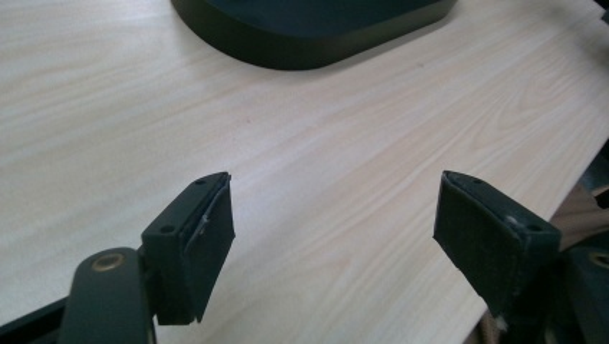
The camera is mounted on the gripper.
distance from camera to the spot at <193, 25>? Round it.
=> 20 centimetres
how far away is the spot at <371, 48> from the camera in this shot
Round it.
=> 25 centimetres
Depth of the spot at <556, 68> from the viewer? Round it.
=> 32 centimetres
